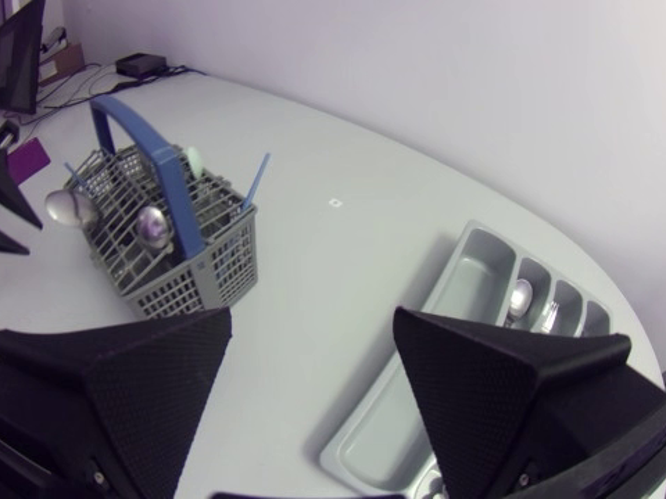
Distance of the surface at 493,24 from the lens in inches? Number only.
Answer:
15.7
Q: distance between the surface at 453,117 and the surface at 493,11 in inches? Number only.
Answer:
9.3
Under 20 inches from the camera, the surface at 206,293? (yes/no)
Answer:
yes
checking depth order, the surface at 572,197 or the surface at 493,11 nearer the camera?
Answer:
surface at 493,11
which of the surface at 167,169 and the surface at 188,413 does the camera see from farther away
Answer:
surface at 167,169
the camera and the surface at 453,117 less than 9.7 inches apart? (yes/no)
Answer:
no
